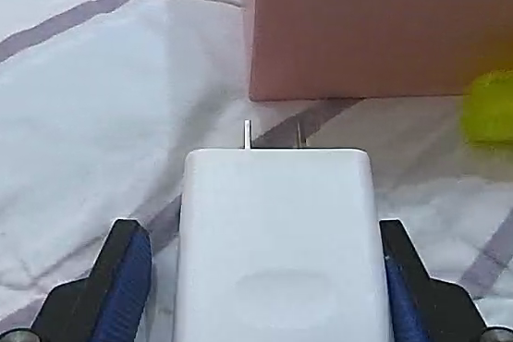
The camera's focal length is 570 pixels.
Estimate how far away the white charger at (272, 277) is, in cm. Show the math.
True size ~ 3.7 cm
Endpoints: (177, 277), (384, 277)
Size in pixels = 384 - 177 = 207 px
Distance = focal length * true size / size in pixels = 570 * 3.7 / 207 = 10.2 cm
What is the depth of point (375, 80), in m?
0.145
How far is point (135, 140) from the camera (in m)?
0.135
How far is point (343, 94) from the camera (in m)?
0.148
